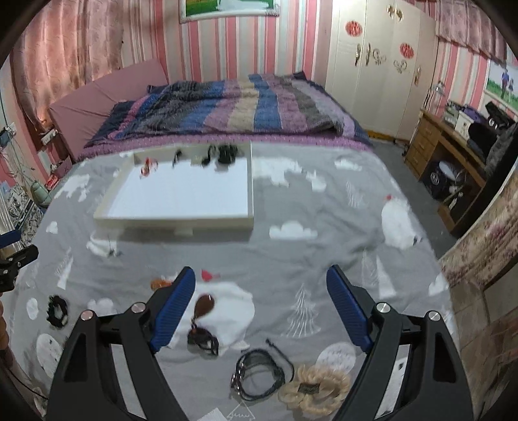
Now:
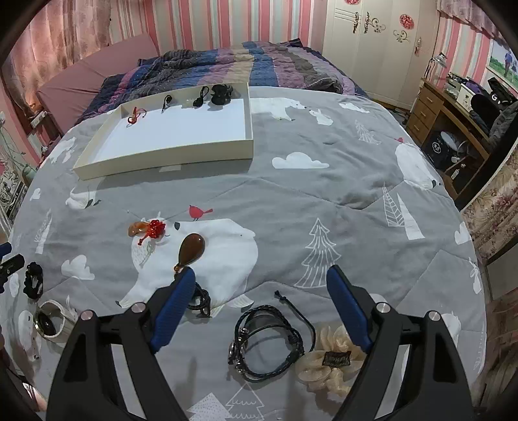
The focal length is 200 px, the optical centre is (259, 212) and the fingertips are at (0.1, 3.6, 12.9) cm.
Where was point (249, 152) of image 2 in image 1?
[250, 223]
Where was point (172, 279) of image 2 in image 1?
[189, 327]
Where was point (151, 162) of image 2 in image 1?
[165, 225]
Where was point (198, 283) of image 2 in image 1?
[209, 331]
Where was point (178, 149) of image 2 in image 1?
[190, 220]
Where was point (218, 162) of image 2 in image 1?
[224, 229]
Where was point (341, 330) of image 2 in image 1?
[313, 368]
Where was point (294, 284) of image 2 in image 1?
[281, 334]
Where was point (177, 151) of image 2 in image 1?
[189, 221]
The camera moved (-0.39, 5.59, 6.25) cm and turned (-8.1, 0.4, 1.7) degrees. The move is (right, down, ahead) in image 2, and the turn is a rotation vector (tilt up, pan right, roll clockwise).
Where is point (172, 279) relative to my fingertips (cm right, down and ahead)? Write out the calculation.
Match in image 1: (189, 327)
Lens distortion: too large to triangulate
Estimated depth ≈ 18.1 cm
Right of the camera ≈ -8.8 cm
Down from the camera ≈ 6.8 cm
Offset = (right, down, depth) - fingertips = (-8.8, 6.8, 18.1) - (0.1, 3.6, 12.9) = (-8.9, 3.2, 5.2) cm
Is that point where the fingertips would close? no
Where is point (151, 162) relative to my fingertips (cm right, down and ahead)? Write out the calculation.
Match in image 1: (165, 225)
Lens distortion: too large to triangulate
Estimated depth ≈ 25.7 cm
Right of the camera ≈ -16.0 cm
Down from the camera ≈ -7.4 cm
Offset = (right, down, depth) - fingertips = (-16.0, -7.4, 25.7) - (0.1, 3.6, 12.9) = (-16.1, -11.0, 12.8) cm
Is that point where the fingertips would close? no
